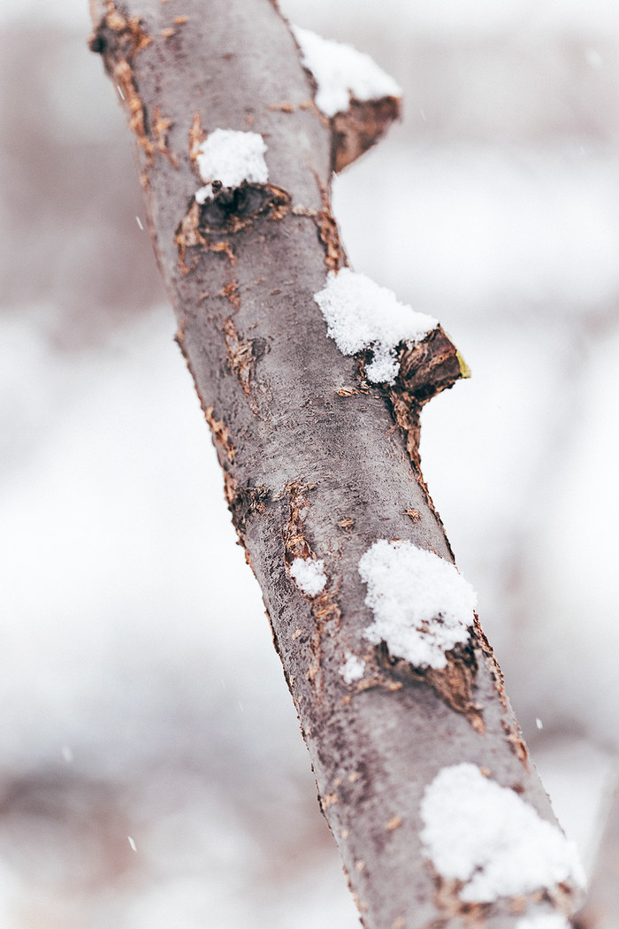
The snow clump at (492,840) is roughly 20 millimeters across.
The snow-covered branch node at (416,602) is roughly 23 millimeters across.
The estimate for the length of the snow clump at (492,840) is 32 millimeters.
In this photo, of the snow clump at (492,840) and the snow-covered branch node at (416,602), the one closer to the camera is the snow clump.
